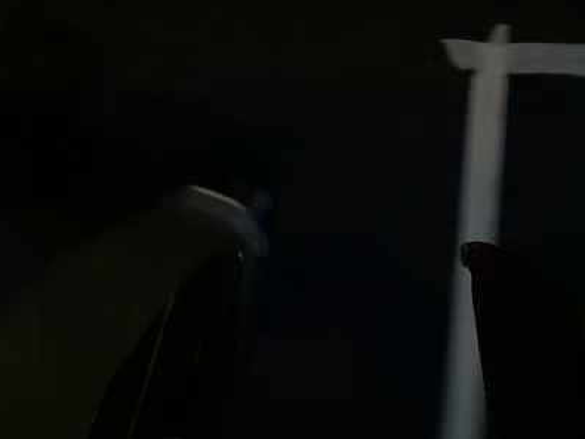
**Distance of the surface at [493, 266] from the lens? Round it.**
About 10 cm.

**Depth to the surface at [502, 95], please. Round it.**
About 63 cm.

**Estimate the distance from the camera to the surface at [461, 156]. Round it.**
About 64 cm.

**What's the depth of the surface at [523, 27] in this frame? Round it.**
About 62 cm.

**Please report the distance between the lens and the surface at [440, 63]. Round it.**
About 62 cm.

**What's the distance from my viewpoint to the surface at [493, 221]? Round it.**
About 65 cm.

